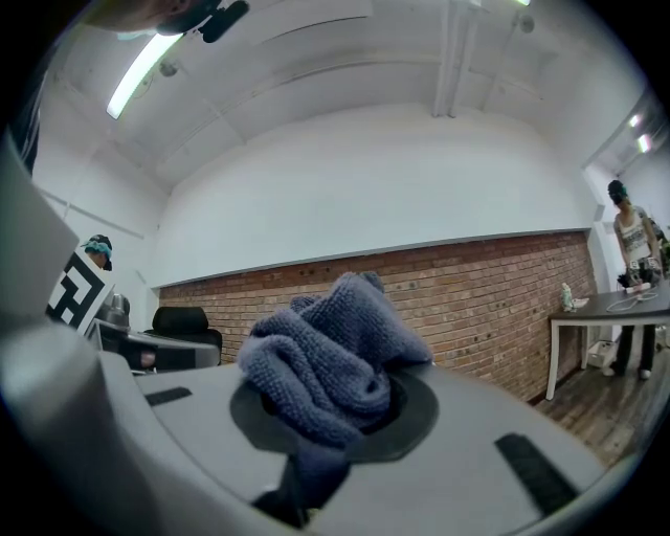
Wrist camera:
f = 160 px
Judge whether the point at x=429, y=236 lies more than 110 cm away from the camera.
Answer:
No.
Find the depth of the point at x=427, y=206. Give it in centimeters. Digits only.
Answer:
90.7
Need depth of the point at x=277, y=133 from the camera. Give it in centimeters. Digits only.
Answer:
144.2
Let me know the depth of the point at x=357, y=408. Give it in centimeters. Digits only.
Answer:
6.1
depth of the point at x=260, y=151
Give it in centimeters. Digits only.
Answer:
141.2
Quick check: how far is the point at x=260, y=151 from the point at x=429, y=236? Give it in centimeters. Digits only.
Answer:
186.5
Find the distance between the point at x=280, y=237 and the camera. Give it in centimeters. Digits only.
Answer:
106.2
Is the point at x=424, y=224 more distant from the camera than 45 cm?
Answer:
Yes.
